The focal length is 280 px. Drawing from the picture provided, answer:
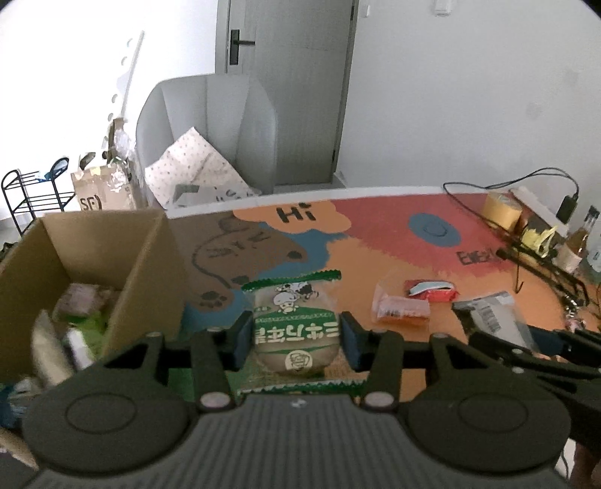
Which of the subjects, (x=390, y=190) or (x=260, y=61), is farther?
(x=260, y=61)

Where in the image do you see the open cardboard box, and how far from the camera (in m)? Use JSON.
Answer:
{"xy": [147, 271], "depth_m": 0.163}

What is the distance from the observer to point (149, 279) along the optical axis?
0.166 metres

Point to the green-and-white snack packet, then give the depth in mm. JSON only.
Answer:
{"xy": [296, 320], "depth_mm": 139}

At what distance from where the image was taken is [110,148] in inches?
48.62

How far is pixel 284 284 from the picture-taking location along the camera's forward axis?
0.502 ft

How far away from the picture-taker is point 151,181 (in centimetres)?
75.2

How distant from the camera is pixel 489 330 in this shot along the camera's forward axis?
0.519 ft

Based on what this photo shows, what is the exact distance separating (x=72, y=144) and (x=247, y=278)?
1.825 meters

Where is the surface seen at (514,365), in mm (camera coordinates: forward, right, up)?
(114, 124, -65)

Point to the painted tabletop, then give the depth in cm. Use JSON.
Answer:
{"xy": [376, 241], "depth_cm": 36.7}

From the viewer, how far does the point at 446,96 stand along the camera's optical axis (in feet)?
2.971

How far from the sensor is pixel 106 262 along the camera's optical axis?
0.742ft

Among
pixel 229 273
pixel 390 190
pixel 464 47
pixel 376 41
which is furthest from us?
pixel 376 41

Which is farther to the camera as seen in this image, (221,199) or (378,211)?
(221,199)

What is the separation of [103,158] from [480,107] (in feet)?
6.102

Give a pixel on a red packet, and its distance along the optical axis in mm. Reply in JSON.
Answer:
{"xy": [432, 292], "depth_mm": 277}

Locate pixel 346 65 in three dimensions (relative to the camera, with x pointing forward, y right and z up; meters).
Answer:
(1.553, 0.328, 1.241)

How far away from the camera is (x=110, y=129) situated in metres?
1.189

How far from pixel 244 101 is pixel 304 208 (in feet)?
2.044

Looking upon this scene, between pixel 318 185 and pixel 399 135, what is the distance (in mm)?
865
